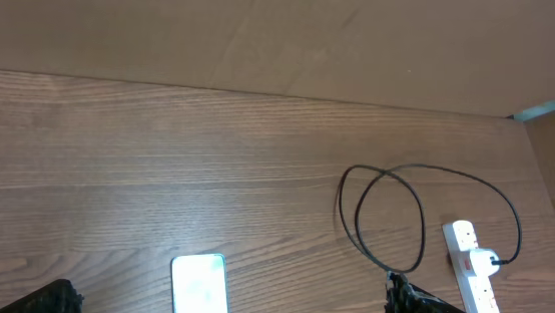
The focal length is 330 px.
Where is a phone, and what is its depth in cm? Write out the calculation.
Pixel: (199, 284)
Edge pixels: (173, 310), (227, 307)
Size in pixels = √((227 − 173)² + (310 − 307)²) = 54 px
Real size ≈ 7.5 cm
Distance = focal length × real size ÷ size in pixels = 330 × 7.5 ÷ 54 = 45.8 cm
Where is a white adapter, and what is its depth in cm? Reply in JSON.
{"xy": [473, 259], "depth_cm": 59.5}
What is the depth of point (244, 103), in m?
0.572
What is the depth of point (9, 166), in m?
0.417
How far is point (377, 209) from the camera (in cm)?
61.2
